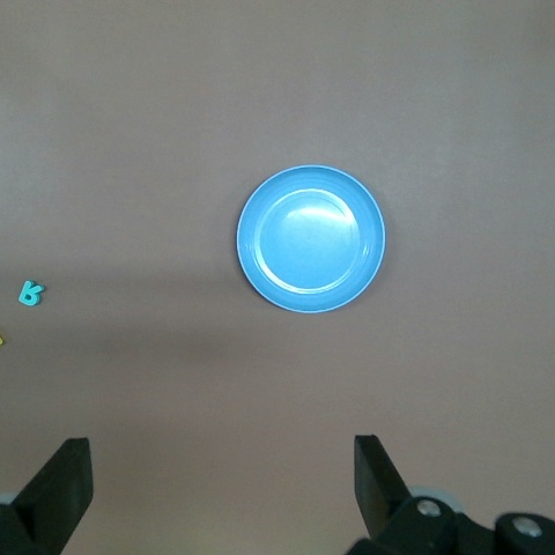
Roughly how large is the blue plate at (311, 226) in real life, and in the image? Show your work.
Actual size ≈ 19.6 cm
Edges: (311, 165), (311, 312)
Size in pixels = 312 − 165 = 147 px
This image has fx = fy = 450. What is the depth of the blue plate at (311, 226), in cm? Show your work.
Distance = focal length × actual size ÷ size in pixels = 450 × 19.6 ÷ 147 = 60.0 cm
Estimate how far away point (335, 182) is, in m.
0.60
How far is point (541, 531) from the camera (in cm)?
9.2
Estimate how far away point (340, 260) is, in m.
0.62
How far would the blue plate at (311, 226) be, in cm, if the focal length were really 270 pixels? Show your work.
Distance = focal length × actual size ÷ size in pixels = 270 × 19.6 ÷ 147 = 36.0 cm
